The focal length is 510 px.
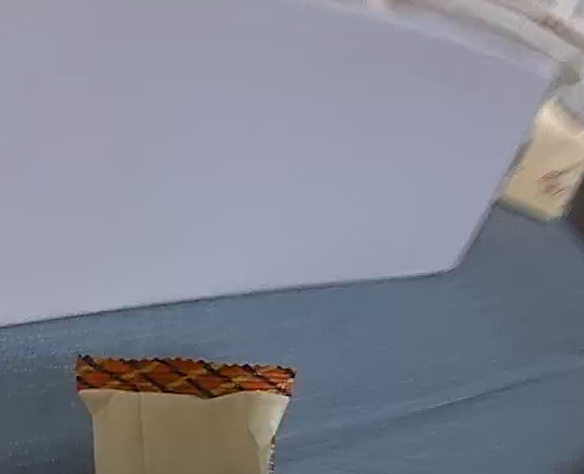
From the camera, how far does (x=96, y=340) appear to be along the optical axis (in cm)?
16.6

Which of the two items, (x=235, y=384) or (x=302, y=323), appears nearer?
(x=235, y=384)

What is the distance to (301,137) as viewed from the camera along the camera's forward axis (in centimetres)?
16.6

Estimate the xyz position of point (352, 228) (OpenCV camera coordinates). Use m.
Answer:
(0.025, -0.004, 0.208)

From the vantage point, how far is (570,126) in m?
0.32

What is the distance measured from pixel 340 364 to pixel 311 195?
0.06m

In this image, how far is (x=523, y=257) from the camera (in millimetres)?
307

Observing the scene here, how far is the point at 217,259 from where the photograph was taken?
0.19 metres

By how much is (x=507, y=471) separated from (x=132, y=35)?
0.20 m

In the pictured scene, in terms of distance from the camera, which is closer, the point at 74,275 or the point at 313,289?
the point at 74,275

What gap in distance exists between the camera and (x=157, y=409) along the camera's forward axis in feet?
0.41

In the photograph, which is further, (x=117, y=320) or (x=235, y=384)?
(x=117, y=320)

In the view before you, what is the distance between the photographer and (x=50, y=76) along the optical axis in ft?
0.38

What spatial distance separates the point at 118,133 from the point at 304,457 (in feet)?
0.38

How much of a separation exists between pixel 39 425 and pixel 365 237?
146 millimetres

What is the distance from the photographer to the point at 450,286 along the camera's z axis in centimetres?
25.3

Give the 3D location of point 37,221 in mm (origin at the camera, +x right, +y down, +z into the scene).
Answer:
(-76, -7, 142)
